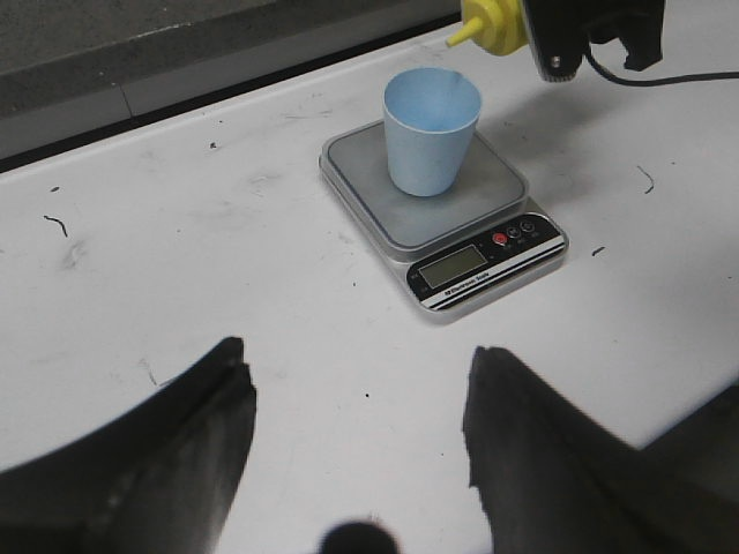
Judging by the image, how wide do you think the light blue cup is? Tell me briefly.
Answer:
6.6 centimeters or so.
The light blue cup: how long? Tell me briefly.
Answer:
Somewhere around 10.1 centimeters.
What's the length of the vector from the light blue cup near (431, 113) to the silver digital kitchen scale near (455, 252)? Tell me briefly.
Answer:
roughly 11.6 centimeters
